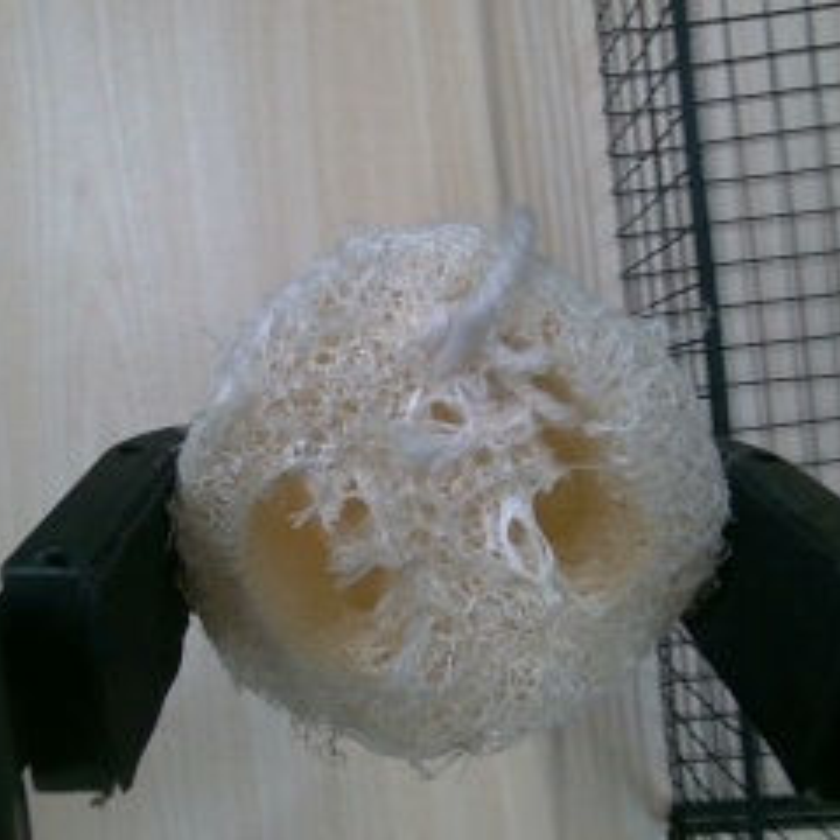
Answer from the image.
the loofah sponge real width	1.9 in
